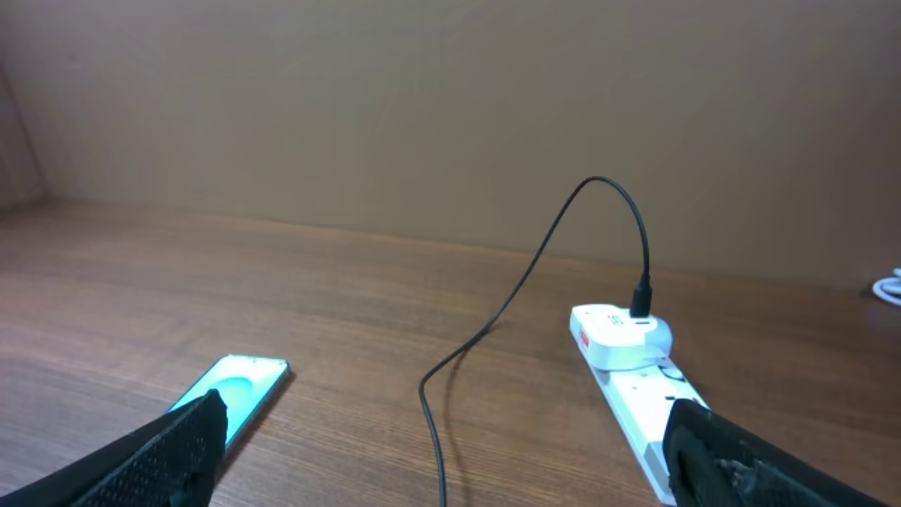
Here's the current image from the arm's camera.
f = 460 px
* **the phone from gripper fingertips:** 333 mm.
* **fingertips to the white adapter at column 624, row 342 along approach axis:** 222 mm.
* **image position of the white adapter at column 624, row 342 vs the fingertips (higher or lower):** Higher.
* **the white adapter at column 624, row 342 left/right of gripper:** Right.
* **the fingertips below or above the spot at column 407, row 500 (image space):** Above.
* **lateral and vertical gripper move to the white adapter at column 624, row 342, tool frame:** Right: 137 mm; down: 140 mm.
